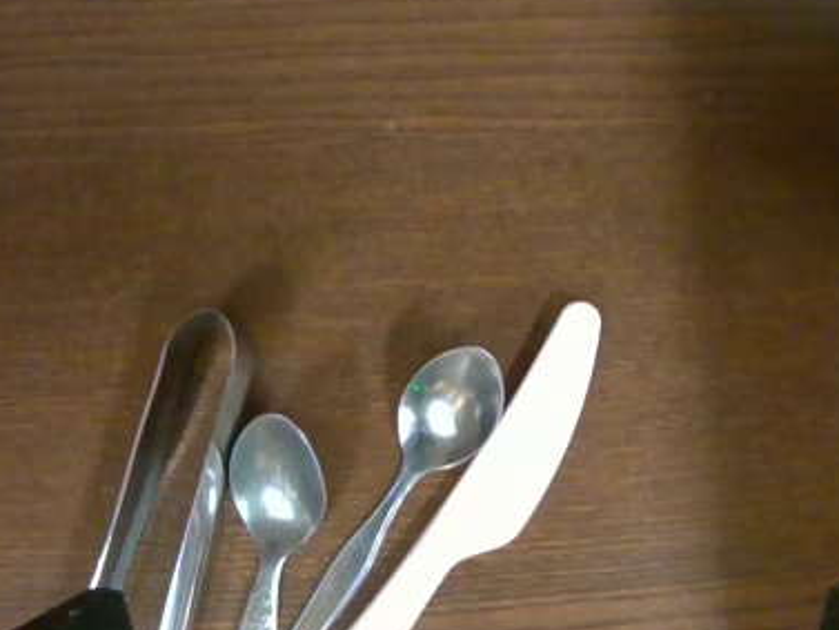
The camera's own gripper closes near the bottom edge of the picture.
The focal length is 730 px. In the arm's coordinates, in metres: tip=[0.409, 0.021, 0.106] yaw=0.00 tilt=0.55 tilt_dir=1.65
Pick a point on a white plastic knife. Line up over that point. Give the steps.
White plastic knife: pixel (495, 497)
Spot straight below the gripper: (494, 524)
Gap right in the picture ≈ 0.001 m
Gap up in the picture ≈ 0.007 m
Picture right, in the arm's axes = (cos(yaw), sin(yaw)) = (cos(0.00), sin(0.00)) = (1.000, 0.000)
Picture up, in the arm's axes = (-sin(yaw), cos(yaw)) = (0.000, 1.000)
Move = gap right * picture right + gap up * picture up = 0.001 * (1.000, 0.000) + 0.007 * (0.000, 1.000) = (0.001, 0.007) m
Target = tip + move = (0.409, 0.021) + (0.001, 0.007) = (0.410, 0.028) m
Distance to move = sqrt(0.001^2 + 0.007^2) = 0.007 m
Lined up before the move (within 0.02 m)? 0.007 < 0.02, so yes
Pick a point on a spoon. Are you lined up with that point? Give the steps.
Spoon: pixel (279, 481)
Spot straight below the gripper: (494, 524)
Gap right in the picture ≈ -0.057 m
Gap up in the picture ≈ 0.012 m
Picture right, in the arm's axes = (cos(yaw), sin(yaw)) = (cos(0.00), sin(0.00)) = (1.000, 0.000)
Picture up, in the arm's axes = (-sin(yaw), cos(yaw)) = (0.000, 1.000)
Move = gap right * picture right + gap up * picture up = -0.057 * (1.000, 0.000) + 0.012 * (0.000, 1.000) = (-0.057, 0.012) m
Target = tip + move = (0.409, 0.021) + (-0.057, 0.012) = (0.352, 0.033) m
Distance to move = sqrt((-0.057)^2 + 0.012^2) = 0.058 m
Lined up (within 0.02 m)? 0.058 >= 0.02, so no
